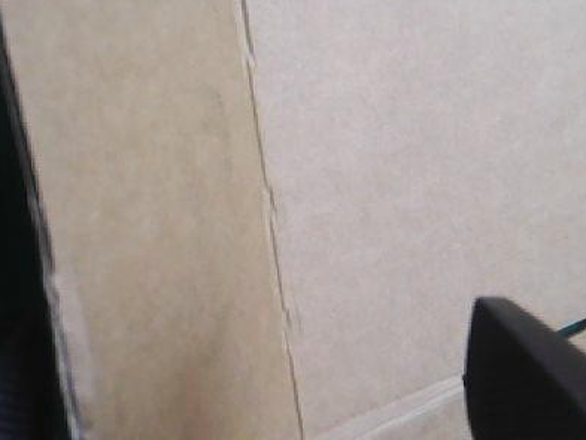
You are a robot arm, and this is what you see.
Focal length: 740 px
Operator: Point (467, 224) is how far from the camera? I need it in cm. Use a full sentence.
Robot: In this image, the depth of point (467, 224) is roughly 23.4 centimeters.
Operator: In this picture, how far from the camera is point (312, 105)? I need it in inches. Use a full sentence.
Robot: Point (312, 105) is at a depth of 7.8 inches.
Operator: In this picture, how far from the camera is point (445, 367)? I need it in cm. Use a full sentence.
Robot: From the lens, point (445, 367) is about 23.9 centimeters away.
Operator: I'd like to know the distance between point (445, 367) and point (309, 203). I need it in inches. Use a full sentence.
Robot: As the crow flies, point (445, 367) to point (309, 203) is 3.0 inches.
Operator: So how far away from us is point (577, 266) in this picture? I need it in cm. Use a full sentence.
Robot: In this image, the depth of point (577, 266) is roughly 26.4 centimeters.
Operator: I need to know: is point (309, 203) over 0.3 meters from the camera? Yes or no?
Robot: no
